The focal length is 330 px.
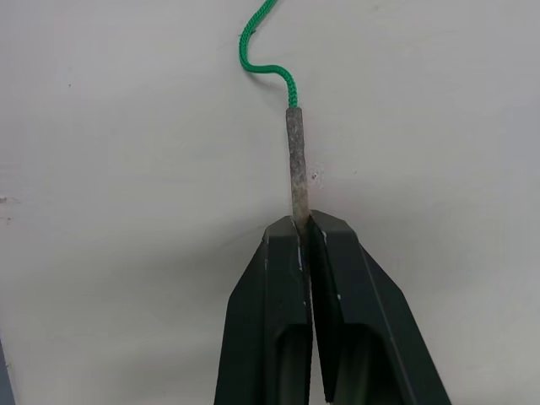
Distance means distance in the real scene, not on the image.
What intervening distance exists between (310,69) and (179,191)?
5.5 cm

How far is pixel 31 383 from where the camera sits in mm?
105

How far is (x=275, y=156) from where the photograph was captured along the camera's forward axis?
101mm

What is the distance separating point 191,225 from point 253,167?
0.03 meters

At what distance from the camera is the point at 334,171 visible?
0.10m

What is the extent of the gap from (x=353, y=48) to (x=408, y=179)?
0.144 ft

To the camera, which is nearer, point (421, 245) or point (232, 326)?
point (232, 326)

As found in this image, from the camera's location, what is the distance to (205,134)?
0.336ft

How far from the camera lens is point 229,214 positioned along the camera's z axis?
102 millimetres

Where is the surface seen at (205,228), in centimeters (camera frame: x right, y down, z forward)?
(-2.0, 0.9, 10.3)

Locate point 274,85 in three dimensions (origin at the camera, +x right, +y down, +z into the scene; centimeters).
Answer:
(0.1, -3.5, 10.2)

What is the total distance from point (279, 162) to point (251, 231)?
0.075 ft

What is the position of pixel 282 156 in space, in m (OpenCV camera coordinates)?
(0.004, -0.013, 0.101)

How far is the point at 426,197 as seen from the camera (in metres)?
0.10

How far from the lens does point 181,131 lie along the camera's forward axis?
0.10 metres

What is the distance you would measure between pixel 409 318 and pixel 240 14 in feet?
0.31

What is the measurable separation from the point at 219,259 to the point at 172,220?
0.75 inches

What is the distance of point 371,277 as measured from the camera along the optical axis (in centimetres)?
6.8

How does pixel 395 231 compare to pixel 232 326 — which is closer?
pixel 232 326

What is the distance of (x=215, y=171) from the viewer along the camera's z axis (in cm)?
10.3

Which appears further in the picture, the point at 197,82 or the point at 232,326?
the point at 197,82
